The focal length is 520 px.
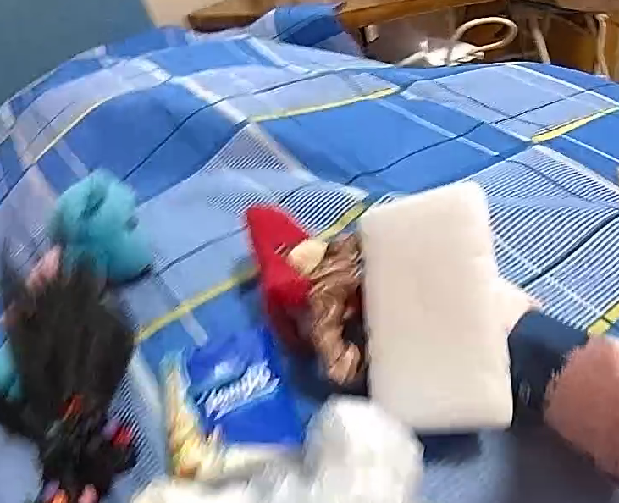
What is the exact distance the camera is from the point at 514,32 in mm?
923

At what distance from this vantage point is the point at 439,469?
19.0cm

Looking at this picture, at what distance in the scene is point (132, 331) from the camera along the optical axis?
0.274 metres

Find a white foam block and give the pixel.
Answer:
[433, 304]

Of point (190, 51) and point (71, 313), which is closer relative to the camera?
point (71, 313)

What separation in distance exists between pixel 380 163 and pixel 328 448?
0.905 ft

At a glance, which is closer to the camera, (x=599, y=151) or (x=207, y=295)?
(x=207, y=295)

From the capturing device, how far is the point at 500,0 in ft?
3.536

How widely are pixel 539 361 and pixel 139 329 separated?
0.703 feet

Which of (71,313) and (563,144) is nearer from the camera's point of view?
(71,313)

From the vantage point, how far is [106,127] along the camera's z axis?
472 millimetres

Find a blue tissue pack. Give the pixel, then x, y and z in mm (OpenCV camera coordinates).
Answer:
(246, 397), at (-25, 59, 203)

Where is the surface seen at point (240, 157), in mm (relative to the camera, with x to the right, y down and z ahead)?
(-55, -79, 422)

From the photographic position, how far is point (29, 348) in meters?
0.233

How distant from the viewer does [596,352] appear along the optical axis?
179 millimetres

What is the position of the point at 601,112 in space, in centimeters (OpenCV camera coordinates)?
(28.7, -15.8, 45.4)

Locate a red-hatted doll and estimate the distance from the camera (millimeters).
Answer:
(280, 270), 253 millimeters

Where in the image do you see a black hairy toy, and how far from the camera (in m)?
[69, 346], 0.232 m

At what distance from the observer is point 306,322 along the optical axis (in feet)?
0.757

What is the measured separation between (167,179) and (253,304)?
0.630 feet

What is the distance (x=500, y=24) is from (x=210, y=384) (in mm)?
981

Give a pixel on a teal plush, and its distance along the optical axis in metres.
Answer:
[102,219], 0.294 metres
